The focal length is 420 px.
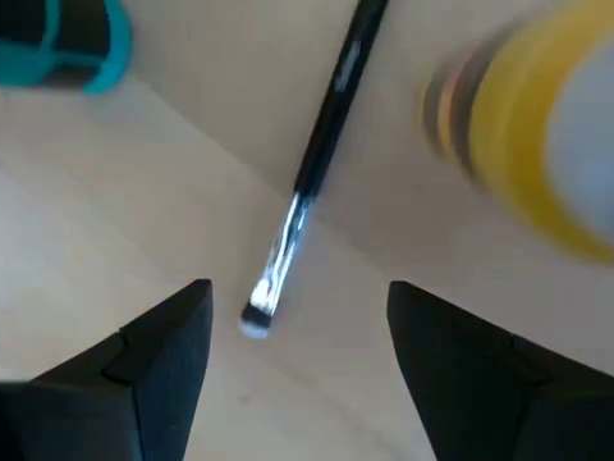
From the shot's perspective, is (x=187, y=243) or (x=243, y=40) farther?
(x=187, y=243)

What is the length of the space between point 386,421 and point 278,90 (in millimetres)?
119

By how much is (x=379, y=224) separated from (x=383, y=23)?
5.7cm

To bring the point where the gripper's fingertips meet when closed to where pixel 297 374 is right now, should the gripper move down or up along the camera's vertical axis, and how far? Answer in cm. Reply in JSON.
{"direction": "down", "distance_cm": 3.4}

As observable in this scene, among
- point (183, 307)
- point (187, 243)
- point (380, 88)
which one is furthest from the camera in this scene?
point (187, 243)

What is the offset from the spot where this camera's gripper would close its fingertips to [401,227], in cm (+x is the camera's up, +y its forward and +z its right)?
(1.9, 2.0, 2.9)

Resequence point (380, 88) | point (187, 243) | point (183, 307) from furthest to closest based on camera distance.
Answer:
point (187, 243)
point (380, 88)
point (183, 307)

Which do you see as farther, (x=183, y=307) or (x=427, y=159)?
(x=427, y=159)

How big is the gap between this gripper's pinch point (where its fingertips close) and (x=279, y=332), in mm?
42

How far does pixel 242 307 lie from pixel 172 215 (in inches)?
1.60

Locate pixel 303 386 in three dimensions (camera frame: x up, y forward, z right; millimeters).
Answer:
(-57, 152, -1)

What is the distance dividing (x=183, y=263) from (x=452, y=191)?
0.297 ft

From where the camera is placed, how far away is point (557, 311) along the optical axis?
0.431 ft

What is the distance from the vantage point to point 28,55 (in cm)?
8.8

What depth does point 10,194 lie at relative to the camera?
0.475 ft

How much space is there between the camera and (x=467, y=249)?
12.9cm

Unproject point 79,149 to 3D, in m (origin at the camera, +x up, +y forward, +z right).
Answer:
(0.028, 0.136, -0.079)

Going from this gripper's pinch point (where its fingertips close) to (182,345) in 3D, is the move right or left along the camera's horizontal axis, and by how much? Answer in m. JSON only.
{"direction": "left", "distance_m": 0.023}

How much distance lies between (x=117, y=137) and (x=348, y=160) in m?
0.08

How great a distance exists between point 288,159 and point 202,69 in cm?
3.8

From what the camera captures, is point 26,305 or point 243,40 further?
point 26,305

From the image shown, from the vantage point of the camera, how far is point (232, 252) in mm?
140

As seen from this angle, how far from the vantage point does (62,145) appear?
0.14 meters

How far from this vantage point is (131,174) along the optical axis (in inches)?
5.36

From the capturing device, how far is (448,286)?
0.438 ft

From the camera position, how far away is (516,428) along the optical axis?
0.212 ft

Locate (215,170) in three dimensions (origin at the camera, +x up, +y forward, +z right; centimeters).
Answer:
(1.9, 13.2, -3.0)
